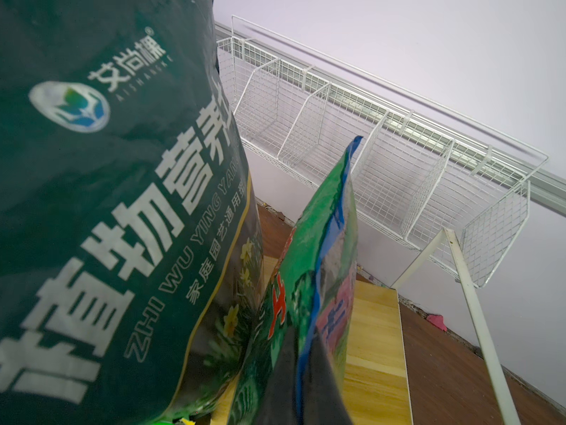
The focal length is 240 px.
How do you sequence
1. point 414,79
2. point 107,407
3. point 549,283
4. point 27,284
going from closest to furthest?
point 27,284, point 107,407, point 414,79, point 549,283

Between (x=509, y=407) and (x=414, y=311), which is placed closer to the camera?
(x=509, y=407)

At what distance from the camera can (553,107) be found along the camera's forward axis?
0.27 meters

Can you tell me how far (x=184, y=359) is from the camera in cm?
12.7

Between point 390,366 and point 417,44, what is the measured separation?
1.347ft

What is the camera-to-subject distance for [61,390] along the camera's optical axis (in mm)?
79

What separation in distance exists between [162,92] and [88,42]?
2.7cm

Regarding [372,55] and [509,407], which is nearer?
[509,407]

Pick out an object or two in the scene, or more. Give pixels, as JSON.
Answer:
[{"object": "green bag", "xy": [328, 239]}]

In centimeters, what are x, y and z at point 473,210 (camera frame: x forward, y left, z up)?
(39.4, -33.3, 0.4)

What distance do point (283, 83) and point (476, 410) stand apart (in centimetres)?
73.9

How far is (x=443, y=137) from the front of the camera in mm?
339

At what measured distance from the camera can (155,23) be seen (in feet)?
0.34

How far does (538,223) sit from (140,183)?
52.2 centimetres

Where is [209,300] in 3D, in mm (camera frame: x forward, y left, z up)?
(146, 43, -48)

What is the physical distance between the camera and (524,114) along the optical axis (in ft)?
0.94

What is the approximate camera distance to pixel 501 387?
16.5 centimetres

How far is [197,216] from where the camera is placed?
13.1 centimetres
